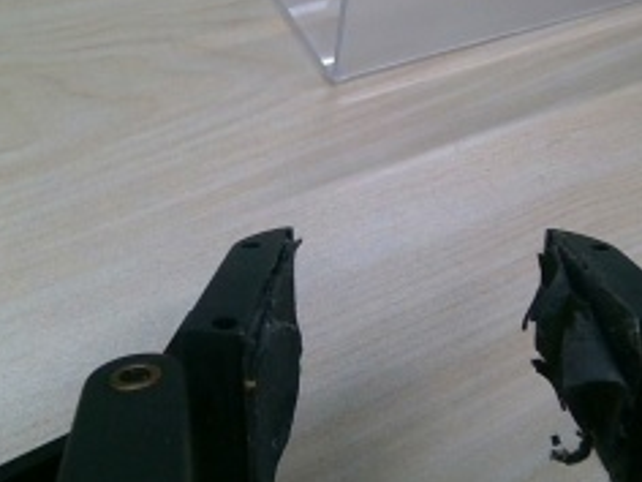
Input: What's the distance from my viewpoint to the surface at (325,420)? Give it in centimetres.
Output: 13.3 cm
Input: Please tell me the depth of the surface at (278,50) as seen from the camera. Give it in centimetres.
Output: 19.4 cm
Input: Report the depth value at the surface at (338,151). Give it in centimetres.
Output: 17.4 cm
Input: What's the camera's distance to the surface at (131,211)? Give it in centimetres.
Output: 15.8 cm
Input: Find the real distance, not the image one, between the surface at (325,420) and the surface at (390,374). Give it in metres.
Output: 0.019 m
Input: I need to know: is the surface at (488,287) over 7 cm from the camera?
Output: yes
